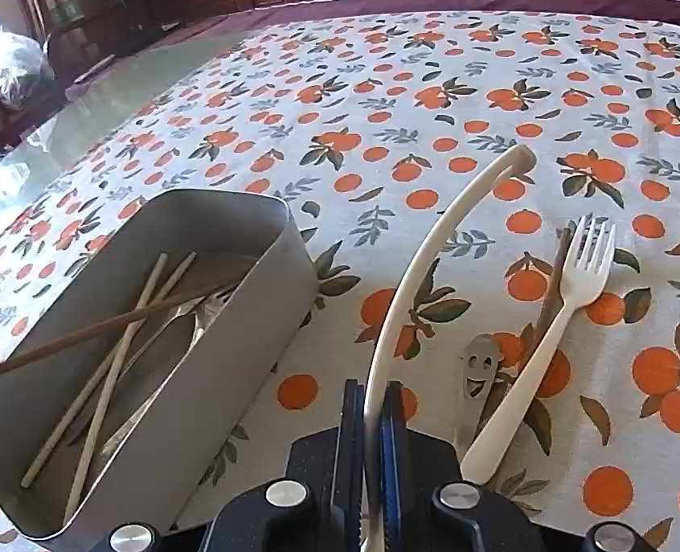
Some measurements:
### Point (311, 389) or point (300, 9), farther from camera?
point (300, 9)

### Point (60, 12) from point (591, 267), distance (mm)? Number only.
2148

### how far between point (186, 156) and point (292, 69)
Use mm. Number only.
191

### what is distance of point (590, 408) to the camera
Use mm. Number only.
185

### Quick check: how far is point (311, 389) from point (590, 408) (mm)? Number only.
129

### Check whether the distance from the camera to point (186, 156) exceeds 1000 mm. Yes or no?
no

### closest to cam between point (292, 69) and point (60, 12)?
point (292, 69)

